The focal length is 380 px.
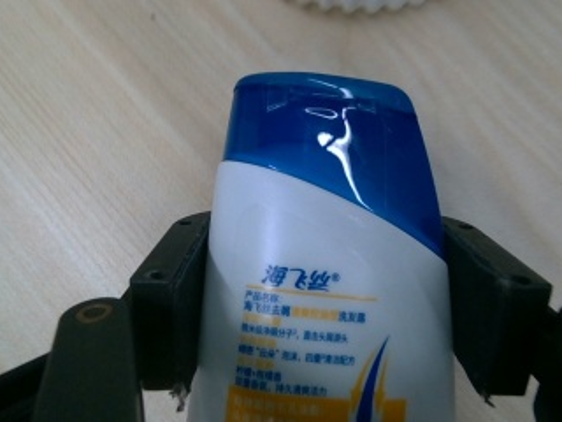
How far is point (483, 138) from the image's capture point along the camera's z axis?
124mm

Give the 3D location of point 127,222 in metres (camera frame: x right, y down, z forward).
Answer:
(-0.048, 0.004, 0.120)

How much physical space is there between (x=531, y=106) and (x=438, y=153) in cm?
3.6

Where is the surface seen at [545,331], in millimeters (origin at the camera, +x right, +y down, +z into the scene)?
(48, 22, 68)

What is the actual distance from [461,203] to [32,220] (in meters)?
0.136

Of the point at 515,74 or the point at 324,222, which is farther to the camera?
the point at 515,74

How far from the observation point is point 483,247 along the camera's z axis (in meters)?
0.079

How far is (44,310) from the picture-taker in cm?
11.6

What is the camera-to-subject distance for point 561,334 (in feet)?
0.206

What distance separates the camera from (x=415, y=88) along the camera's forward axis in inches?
5.00

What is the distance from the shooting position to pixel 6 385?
6.0cm

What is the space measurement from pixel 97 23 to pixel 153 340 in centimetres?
11.6

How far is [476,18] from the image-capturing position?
13.1cm

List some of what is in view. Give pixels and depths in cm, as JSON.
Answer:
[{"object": "white shampoo bottle", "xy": [324, 291], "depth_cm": 7.2}]

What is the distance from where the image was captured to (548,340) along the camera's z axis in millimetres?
67

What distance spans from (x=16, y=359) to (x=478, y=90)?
16.8 centimetres

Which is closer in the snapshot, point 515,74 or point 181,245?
point 181,245
